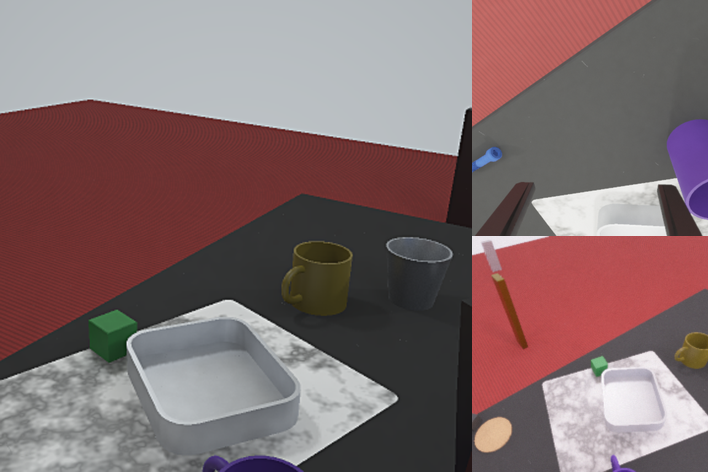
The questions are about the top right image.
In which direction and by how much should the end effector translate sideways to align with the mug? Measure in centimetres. 9.8 to the right
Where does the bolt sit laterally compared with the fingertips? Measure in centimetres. 15.5 to the left
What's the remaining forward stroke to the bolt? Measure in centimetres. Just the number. 12.8
